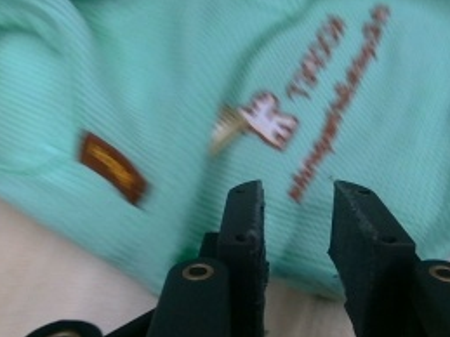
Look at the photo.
Trimming the picture strip by strip from its bottom, does the printed logo survive longer than the hem?
yes
Turn the image upside down: which of the printed logo or the hem would now appear higher?
the hem
